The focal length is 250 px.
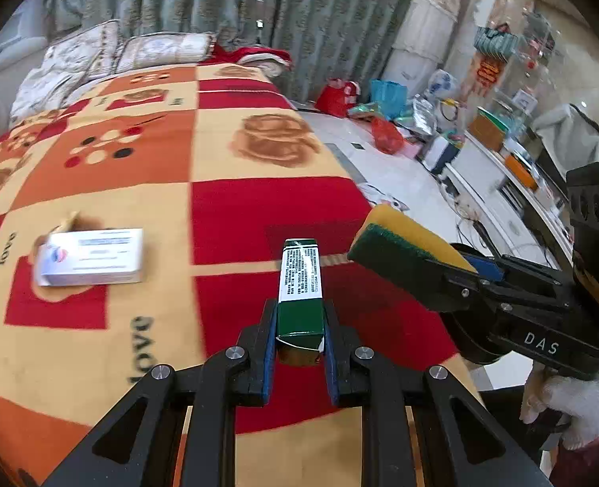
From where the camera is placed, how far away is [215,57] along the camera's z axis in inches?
43.40

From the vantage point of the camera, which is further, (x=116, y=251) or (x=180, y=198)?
(x=180, y=198)

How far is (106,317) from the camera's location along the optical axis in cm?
14.8

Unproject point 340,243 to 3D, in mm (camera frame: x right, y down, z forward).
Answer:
(43, 0, 259)

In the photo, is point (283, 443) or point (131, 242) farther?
point (131, 242)

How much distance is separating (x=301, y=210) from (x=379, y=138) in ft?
5.42

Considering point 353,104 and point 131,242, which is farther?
point 353,104

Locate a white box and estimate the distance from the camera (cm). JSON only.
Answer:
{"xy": [90, 256], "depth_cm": 15.5}

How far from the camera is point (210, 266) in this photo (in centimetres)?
20.4

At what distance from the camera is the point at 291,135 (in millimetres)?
397

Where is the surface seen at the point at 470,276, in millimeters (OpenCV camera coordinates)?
(99, 18, 115)

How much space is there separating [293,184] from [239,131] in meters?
0.16

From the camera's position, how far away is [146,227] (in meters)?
0.21

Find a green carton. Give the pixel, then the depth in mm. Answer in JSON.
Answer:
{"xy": [300, 283], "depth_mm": 122}

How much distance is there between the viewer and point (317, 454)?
12.4cm

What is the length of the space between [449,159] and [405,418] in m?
1.95

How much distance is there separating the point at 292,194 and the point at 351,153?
135.3 centimetres

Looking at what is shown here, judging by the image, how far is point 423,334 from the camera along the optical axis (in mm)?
207

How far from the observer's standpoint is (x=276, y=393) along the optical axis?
0.15m
